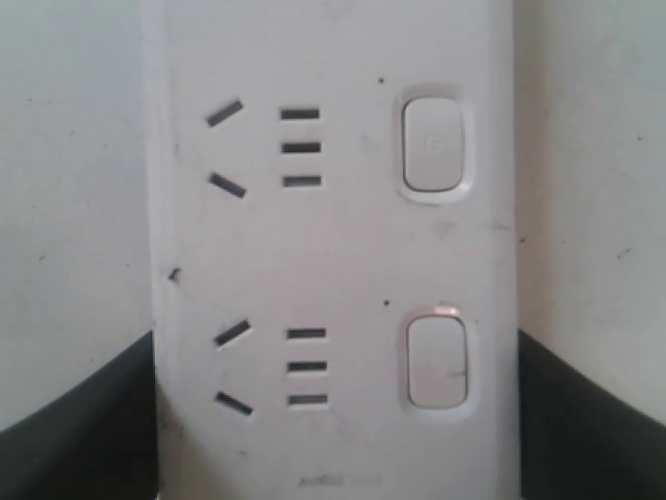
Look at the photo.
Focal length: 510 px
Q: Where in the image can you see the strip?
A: [333, 261]
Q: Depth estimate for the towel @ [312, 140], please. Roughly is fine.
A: The camera can't see the towel from here.
